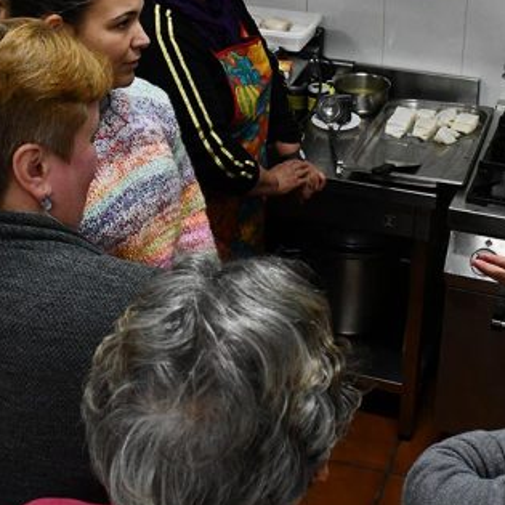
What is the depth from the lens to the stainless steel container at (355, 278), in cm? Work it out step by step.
Edge pixels: (355, 232), (355, 337)
Real size across the view ≈ 32.3 cm
Size in pixels = 337 − 232 = 105 px
Focal length ≈ 850 px
Depth = focal length × real size / size in pixels = 850 × 32.3 / 105 = 261.5 cm
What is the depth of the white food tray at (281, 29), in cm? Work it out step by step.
Edge pixels: (249, 12), (323, 20)
Real size across the view ≈ 22.6 cm
Size in pixels = √((323 − 249)² + (20 − 12)²) = 74 px
Depth = focal length × real size / size in pixels = 850 × 22.6 / 74 = 259.6 cm
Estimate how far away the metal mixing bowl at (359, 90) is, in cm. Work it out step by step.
Edge pixels: (332, 85), (391, 85)
Real size across the view ≈ 18.5 cm
Size in pixels = 391 − 332 = 59 px
Depth = focal length × real size / size in pixels = 850 × 18.5 / 59 = 266.5 cm
